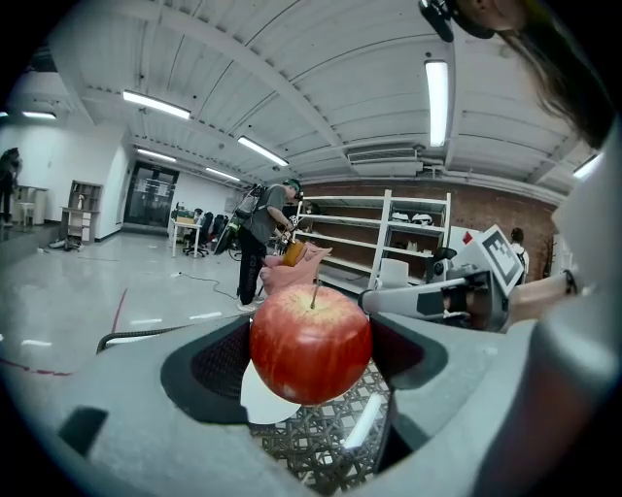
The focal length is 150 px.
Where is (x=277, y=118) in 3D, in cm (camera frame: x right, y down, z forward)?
(-62.6, -236.1, 218.1)

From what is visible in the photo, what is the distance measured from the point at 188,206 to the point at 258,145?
14.323 ft

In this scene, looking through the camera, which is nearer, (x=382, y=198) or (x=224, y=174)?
(x=382, y=198)

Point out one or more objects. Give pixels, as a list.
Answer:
- red apple (312, 342)

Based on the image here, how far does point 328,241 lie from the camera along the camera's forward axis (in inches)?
149.11

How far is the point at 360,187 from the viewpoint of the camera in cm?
344.4

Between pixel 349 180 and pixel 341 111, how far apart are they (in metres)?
1.882

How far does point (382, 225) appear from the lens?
2.436 metres

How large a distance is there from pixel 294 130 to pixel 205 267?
335.1cm

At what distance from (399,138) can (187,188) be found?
684.9 centimetres

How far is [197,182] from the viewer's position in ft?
15.660

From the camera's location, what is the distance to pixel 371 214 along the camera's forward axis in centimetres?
322.1

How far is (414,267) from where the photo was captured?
251.2cm

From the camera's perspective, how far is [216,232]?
214.71 inches

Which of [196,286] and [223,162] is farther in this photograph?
[223,162]

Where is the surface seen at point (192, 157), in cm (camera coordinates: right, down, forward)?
(-391.5, -292.4, 362.8)

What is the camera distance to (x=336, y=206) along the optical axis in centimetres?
373.5

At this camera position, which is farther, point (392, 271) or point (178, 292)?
point (392, 271)
